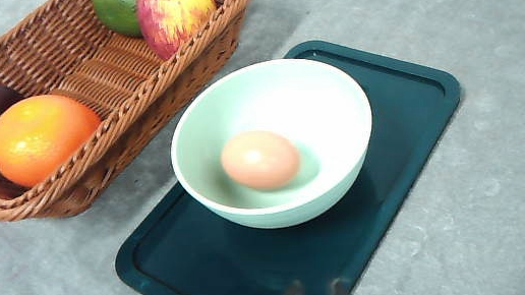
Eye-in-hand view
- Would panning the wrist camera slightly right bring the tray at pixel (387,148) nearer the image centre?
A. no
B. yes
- B
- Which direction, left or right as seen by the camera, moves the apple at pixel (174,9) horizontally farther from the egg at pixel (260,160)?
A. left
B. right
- A
